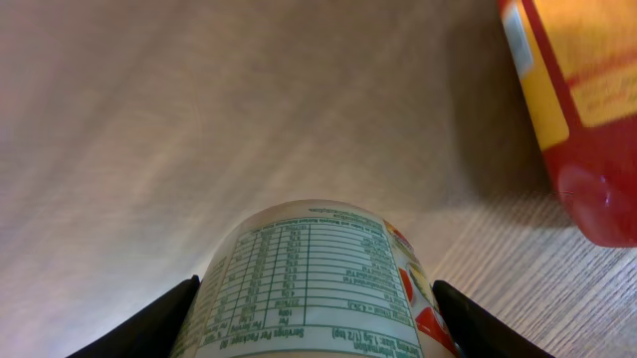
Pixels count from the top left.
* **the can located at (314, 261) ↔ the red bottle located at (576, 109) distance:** 13.4 cm
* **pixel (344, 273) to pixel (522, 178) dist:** 15.5 cm
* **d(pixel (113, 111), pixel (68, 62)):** 5.5 cm
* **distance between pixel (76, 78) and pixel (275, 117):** 15.4 cm
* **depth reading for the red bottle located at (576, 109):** 13.3 cm
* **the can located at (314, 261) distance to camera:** 7.1 cm
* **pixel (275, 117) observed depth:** 20.4 cm
